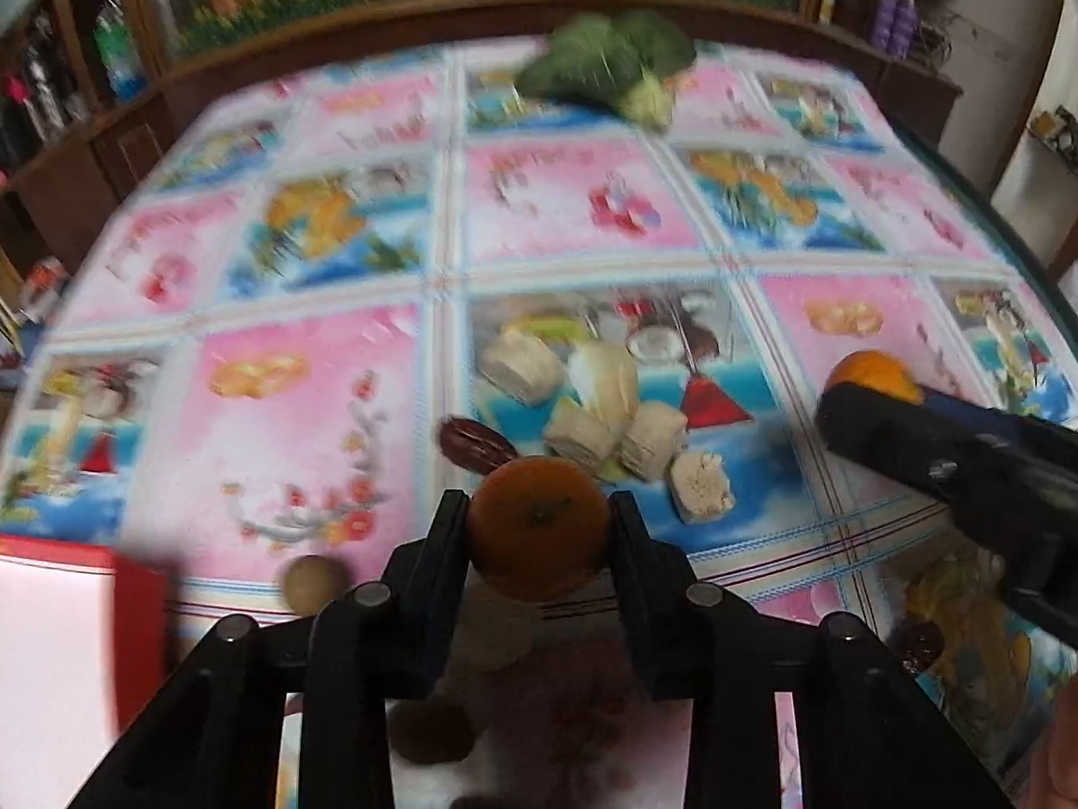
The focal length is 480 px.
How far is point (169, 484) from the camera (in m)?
0.163
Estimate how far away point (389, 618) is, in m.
0.075
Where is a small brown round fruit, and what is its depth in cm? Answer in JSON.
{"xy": [315, 583], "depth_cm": 12.9}
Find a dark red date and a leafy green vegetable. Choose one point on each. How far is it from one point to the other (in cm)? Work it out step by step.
Dark red date: pixel (477, 446), depth ≈ 16.3 cm
Leafy green vegetable: pixel (614, 57), depth ≈ 29.9 cm
Difference across the image ≈ 27.5 cm
Depth difference = 29.9 - 16.3 = 13.6 cm
Total distance = √(difference across the image² + depth difference²) = √(27.5² + 13.6²) = 30.7 cm
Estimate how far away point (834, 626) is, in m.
0.066
